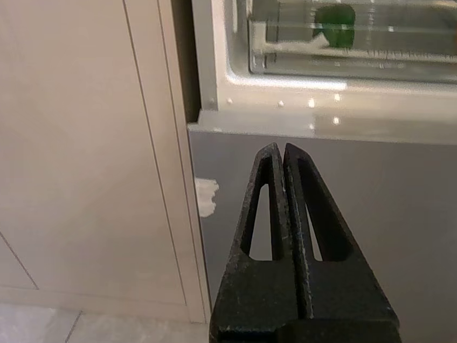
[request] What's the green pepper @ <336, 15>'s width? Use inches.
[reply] 2.6 in
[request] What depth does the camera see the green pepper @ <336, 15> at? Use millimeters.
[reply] 559 mm
